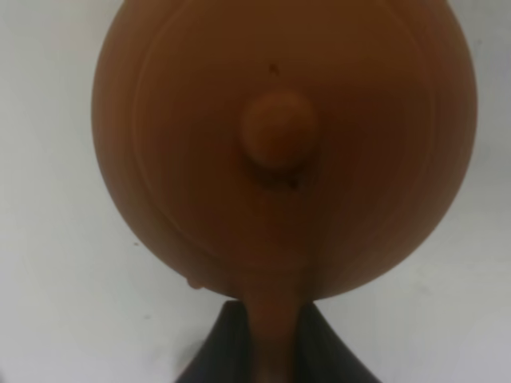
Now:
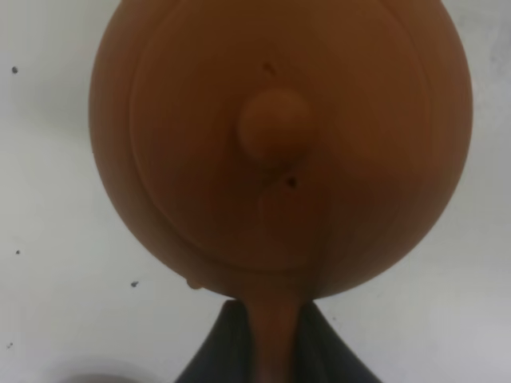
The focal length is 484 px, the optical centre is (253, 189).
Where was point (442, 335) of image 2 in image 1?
out of view
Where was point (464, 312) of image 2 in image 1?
out of view
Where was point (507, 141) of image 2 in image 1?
out of view
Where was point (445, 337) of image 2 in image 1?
out of view
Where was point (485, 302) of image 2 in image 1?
out of view
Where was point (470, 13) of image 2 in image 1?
out of view
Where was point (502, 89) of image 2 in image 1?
out of view
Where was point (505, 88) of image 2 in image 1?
out of view
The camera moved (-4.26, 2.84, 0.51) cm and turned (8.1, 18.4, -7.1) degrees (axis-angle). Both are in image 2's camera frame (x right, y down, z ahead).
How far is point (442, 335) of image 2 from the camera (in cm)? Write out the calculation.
Same point in image 1: out of view, so can't triangulate
Estimated depth: about 26.4 cm
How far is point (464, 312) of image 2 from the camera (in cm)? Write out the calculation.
Same point in image 1: out of view, so can't triangulate
Estimated depth: about 25.6 cm
